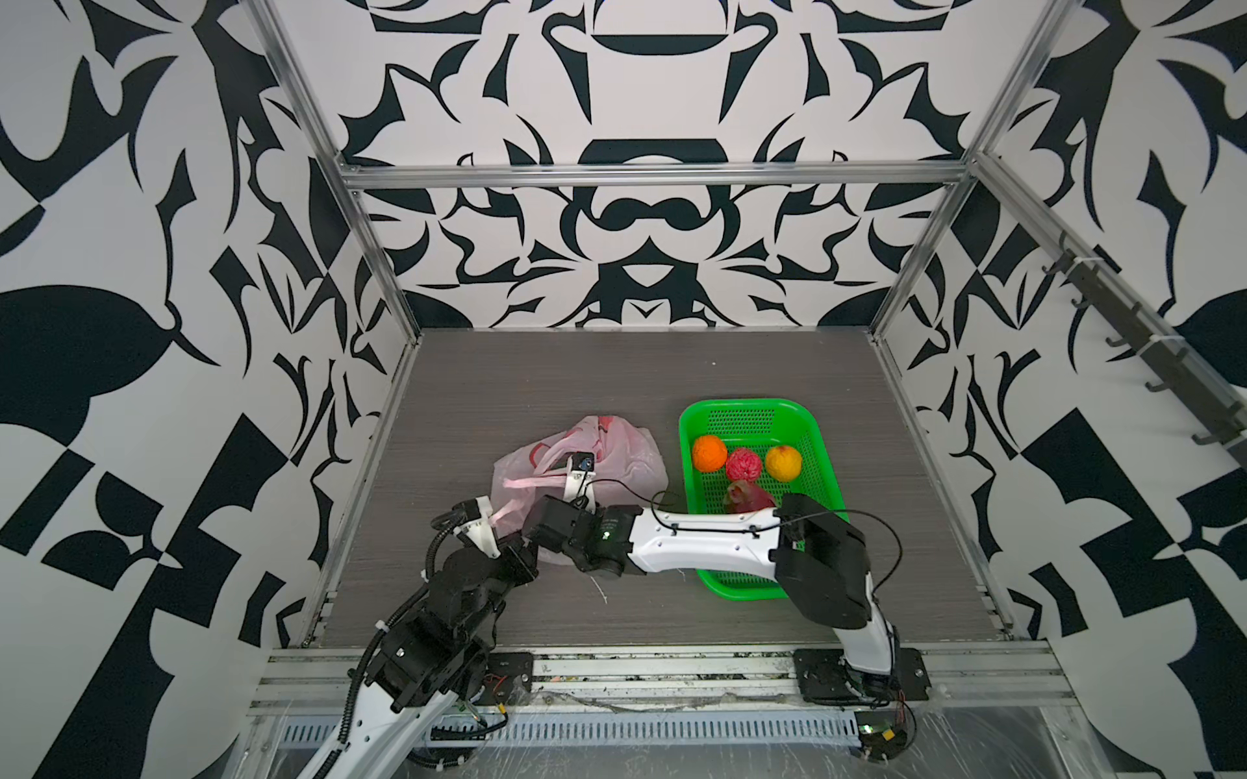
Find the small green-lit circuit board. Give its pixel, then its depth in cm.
(884, 735), 71.3 cm
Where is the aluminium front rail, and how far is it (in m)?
(981, 679), 0.776 m
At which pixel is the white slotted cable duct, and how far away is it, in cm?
(776, 727), 71.6 cm
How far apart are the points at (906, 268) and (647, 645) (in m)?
0.985
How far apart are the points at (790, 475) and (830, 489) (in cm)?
8.3
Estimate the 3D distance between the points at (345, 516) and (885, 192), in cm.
127.7
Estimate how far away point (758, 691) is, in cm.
74.4
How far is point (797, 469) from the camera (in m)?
0.937
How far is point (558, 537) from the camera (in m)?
0.637
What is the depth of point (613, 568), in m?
0.590
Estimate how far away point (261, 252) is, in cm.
76.6
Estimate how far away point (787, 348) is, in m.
1.269
